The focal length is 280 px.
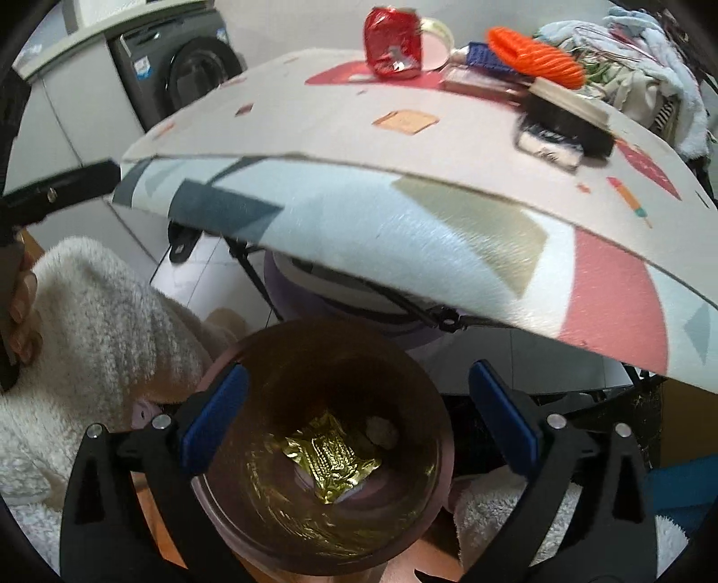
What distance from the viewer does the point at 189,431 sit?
0.063 metres

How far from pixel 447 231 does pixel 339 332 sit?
176mm

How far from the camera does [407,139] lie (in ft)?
0.544

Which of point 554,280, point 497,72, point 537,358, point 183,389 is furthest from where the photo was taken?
point 537,358

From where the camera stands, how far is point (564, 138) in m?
0.135

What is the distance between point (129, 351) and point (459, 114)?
409 millimetres

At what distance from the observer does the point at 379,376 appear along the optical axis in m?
0.316

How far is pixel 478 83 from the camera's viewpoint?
0.714ft

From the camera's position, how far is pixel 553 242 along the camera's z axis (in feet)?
0.362

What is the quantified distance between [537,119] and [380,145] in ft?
0.424

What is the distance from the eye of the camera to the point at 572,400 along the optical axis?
1.645 ft

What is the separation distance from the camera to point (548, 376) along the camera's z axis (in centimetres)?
52.2

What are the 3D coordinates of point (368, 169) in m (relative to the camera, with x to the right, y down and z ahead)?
(0.005, -0.068, 0.150)

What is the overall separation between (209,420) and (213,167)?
19.0cm

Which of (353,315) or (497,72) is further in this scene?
(353,315)

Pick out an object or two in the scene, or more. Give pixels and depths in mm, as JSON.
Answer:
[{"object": "brown round bin", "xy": [314, 324], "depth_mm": 269}, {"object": "gold foil wrapper", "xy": [332, 462], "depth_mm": 359}]

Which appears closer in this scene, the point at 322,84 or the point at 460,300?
the point at 460,300

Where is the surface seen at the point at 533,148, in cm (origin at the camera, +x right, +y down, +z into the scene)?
(11.9, -9.5, 14.4)
